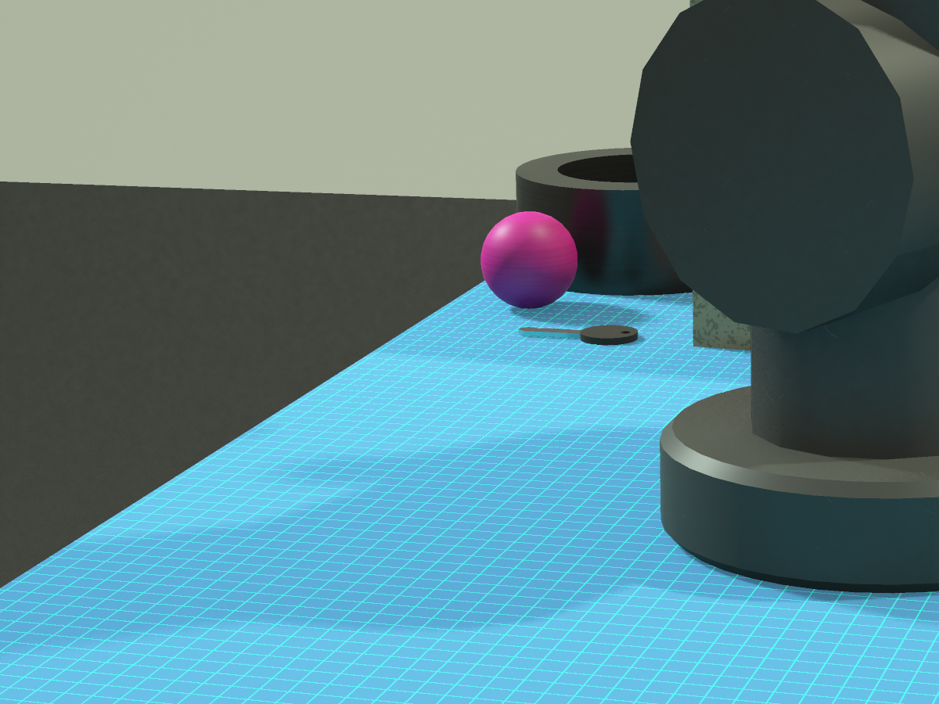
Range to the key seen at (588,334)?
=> 118.7 cm
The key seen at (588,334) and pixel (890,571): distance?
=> 35.2 cm
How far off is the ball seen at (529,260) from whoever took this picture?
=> 122.7 cm
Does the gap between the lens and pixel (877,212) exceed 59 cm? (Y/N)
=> Y
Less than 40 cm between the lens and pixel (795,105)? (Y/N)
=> N
